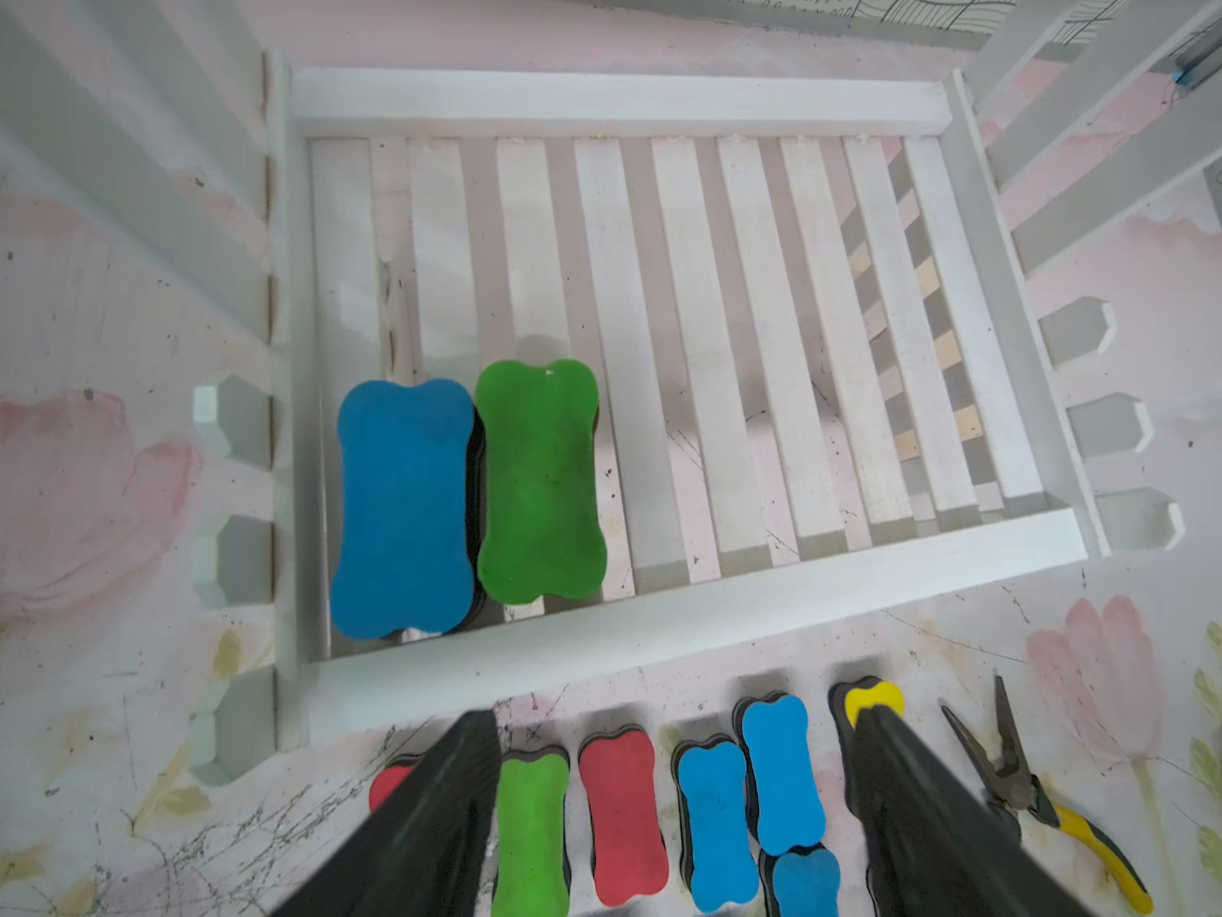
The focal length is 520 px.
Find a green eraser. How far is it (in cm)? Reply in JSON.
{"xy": [539, 480], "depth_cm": 15.7}
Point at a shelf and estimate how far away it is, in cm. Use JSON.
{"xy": [698, 616], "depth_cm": 16.7}
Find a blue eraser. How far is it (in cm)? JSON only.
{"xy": [402, 509], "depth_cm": 15.0}
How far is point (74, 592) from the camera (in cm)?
25.3
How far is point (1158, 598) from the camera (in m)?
0.38
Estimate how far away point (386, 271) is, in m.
0.18
